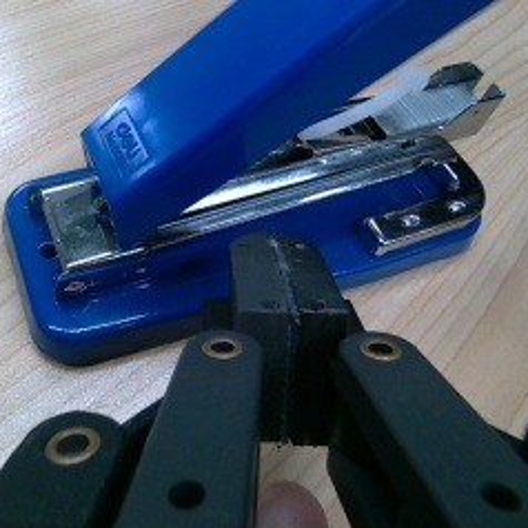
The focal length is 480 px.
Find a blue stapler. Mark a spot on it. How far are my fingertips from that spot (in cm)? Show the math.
Where the fingertips would meet: at (262, 298), depth ≈ 11.4 cm
Blue stapler: at (207, 171), depth ≈ 9.2 cm
Ahead = object depth − fingertip depth = 9.2 − 11.4 = -2.2 cm
Right of the fingertips ≈ -1.2 cm
Down from the fingertips ≈ -2.5 cm
Total distance = √(ahead² + right² + down²) = √((-2.2)² + (-1.2)² + (-2.5)²) = 3.5 cm
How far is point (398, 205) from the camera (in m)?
0.135
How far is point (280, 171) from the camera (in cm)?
11.8
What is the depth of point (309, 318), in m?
0.077
